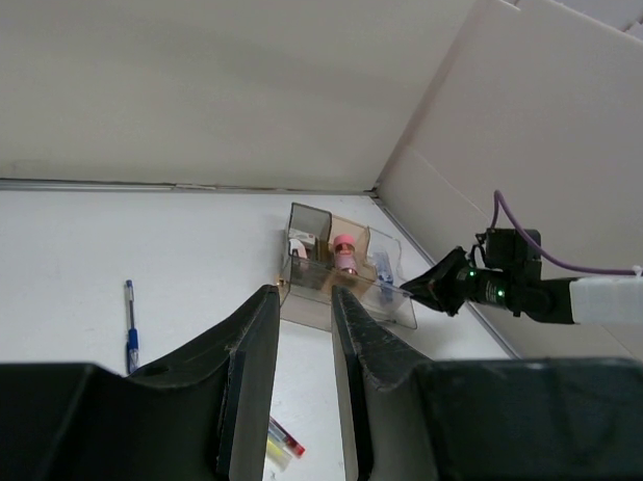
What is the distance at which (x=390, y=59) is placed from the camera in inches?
33.17

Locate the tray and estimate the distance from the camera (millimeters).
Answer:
(309, 275), 654 millimeters

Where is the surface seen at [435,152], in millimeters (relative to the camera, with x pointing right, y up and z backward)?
(275, 213, -985)

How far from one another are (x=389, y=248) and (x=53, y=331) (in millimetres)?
582

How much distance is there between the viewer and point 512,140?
83.5 centimetres

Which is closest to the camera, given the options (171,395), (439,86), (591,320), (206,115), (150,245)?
(171,395)

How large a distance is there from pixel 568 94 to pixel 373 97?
1.221 feet

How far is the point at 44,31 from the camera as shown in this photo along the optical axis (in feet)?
1.69

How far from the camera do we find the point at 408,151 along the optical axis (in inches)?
41.32

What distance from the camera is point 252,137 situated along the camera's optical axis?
0.80 meters

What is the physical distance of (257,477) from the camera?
0.326 ft

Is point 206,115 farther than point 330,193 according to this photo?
No

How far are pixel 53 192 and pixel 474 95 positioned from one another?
0.83m

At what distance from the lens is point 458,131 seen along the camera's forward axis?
931 millimetres

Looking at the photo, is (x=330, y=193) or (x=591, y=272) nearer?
(x=591, y=272)

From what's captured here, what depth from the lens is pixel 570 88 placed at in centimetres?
74.1

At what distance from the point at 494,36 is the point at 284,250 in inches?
24.47

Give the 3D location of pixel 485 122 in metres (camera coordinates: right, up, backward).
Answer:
(0.352, 0.255, -0.877)
